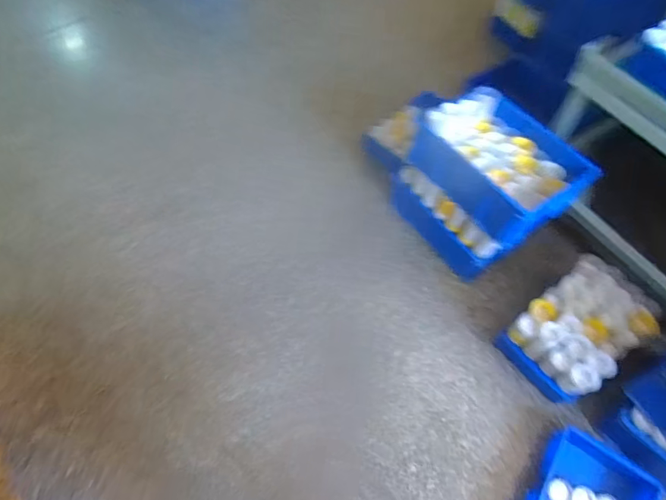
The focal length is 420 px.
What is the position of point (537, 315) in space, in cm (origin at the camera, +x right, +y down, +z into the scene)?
(58.9, 18.7, 118.6)

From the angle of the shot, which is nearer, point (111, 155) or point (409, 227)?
point (409, 227)

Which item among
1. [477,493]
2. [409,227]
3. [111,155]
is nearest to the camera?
[477,493]

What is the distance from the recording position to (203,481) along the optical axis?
1.180 meters

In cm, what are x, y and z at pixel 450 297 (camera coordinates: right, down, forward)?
(41.0, 16.5, 144.6)

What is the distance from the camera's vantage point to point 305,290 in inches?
59.11

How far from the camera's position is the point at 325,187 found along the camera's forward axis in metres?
1.783

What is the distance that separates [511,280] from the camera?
58.13 inches

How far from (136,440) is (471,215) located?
122.4 centimetres

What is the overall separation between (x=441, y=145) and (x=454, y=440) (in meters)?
0.905

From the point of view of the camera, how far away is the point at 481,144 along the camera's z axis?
4.473 feet

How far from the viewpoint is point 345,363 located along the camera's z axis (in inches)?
53.45

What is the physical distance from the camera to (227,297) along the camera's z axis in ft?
4.803

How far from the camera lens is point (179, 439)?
122.2 cm

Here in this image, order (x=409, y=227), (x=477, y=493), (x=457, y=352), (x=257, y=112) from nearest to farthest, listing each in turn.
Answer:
(x=477, y=493) < (x=457, y=352) < (x=409, y=227) < (x=257, y=112)

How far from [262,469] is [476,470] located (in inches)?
24.37

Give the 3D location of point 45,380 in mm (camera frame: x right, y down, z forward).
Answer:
(-899, 409, 1314)

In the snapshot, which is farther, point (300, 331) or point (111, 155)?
point (111, 155)

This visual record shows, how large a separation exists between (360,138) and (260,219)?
59.5cm

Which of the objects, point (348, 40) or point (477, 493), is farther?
point (348, 40)

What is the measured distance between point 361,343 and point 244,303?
43.3 centimetres

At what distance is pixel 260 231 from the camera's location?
1666 mm

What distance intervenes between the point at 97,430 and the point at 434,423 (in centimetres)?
100.8
